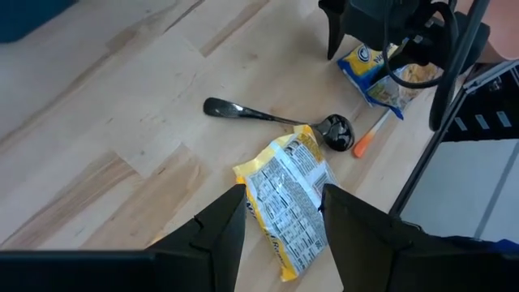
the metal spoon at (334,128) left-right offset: right: 0.08 m
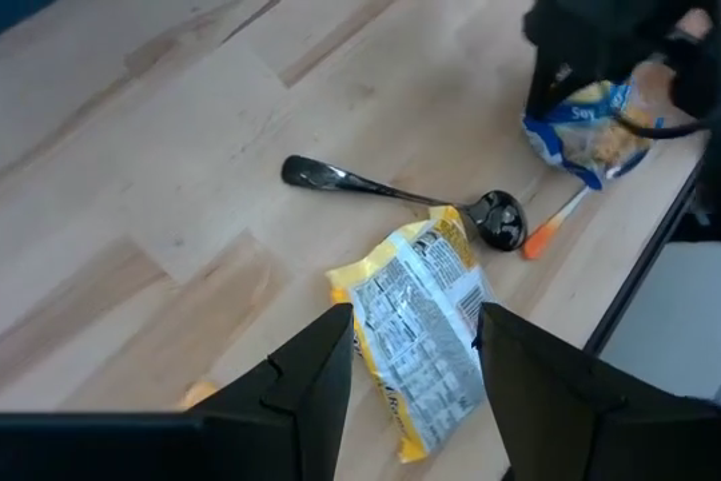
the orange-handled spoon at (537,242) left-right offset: right: 0.12 m
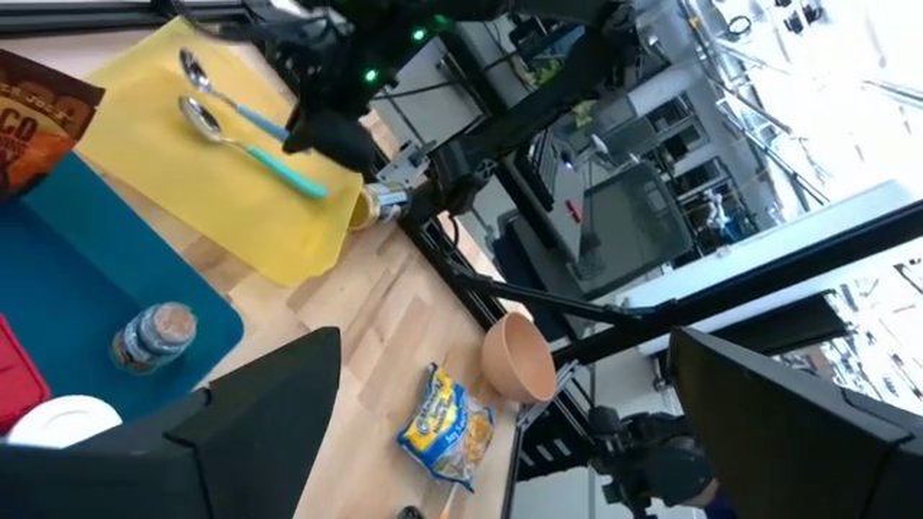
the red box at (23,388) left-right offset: left: 0.24 m
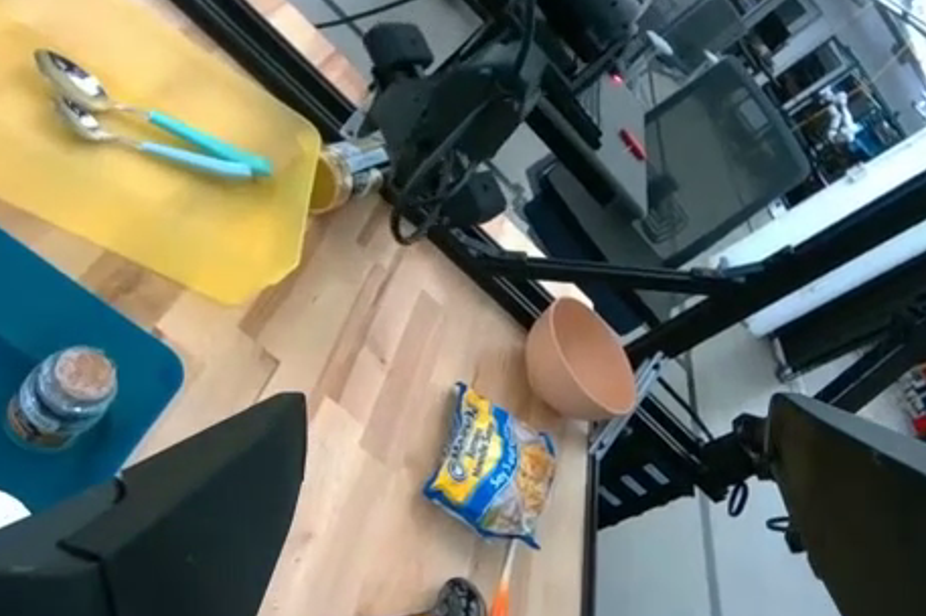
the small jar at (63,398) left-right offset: left: 0.22 m
